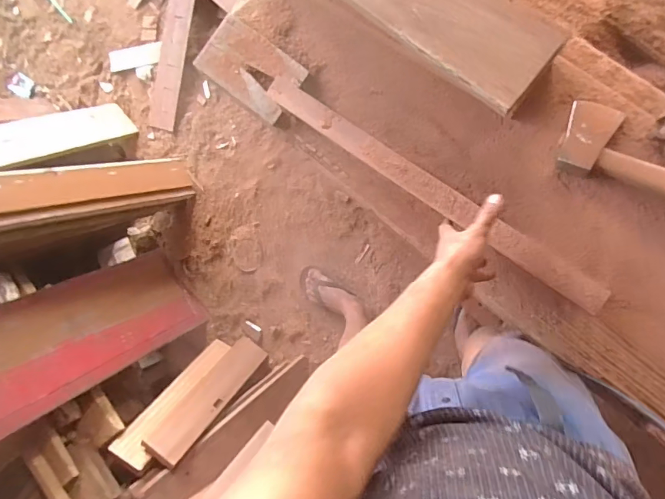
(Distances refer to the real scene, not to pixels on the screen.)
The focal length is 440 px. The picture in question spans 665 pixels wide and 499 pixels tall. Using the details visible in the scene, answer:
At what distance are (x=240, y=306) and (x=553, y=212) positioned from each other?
3.708 feet

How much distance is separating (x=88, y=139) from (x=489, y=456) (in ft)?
4.906

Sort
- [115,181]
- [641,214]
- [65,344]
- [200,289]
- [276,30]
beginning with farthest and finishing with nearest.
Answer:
[200,289]
[115,181]
[65,344]
[276,30]
[641,214]

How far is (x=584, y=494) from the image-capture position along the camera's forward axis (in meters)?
0.311

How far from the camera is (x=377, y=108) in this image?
2.442 feet

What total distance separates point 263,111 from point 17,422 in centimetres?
90.6

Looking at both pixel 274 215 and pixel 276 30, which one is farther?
pixel 274 215

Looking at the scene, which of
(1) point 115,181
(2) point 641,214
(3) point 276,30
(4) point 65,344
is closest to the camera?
(2) point 641,214

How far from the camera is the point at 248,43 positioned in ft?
2.576

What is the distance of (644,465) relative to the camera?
1.300m

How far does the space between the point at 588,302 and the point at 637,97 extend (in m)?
0.347

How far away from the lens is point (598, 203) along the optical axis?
663mm

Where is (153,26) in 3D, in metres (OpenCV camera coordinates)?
(-0.622, -0.781, 1.510)

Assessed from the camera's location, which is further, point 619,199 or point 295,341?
point 295,341

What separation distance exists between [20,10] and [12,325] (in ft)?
3.947

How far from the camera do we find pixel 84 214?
51.77 inches

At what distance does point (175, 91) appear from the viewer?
1494 millimetres

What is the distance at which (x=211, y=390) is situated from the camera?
1358mm

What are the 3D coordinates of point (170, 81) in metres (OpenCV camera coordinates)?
(-0.554, -0.579, 1.492)

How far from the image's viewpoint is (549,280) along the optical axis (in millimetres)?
593

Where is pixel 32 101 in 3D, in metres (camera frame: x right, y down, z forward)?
(-1.106, -0.552, 1.621)

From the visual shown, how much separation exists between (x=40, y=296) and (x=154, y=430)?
53.1cm

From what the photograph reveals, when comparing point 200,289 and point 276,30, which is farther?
point 200,289
